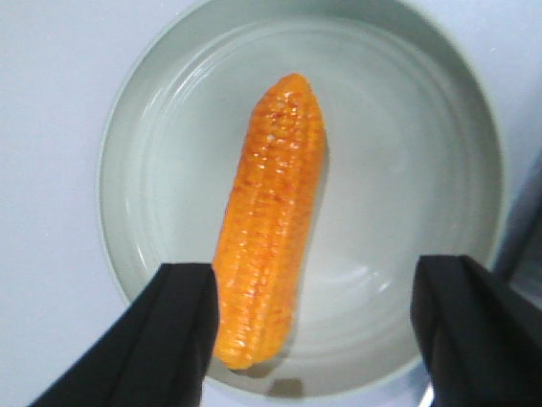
Question: To place the corn at the plate @ (412, 187), which direction across the image would it travel, left or right?
[a] right [b] left
Answer: [a] right

Question: Is the measured width of the corn above 91 millimeters?
[a] No [b] Yes
Answer: [a] No

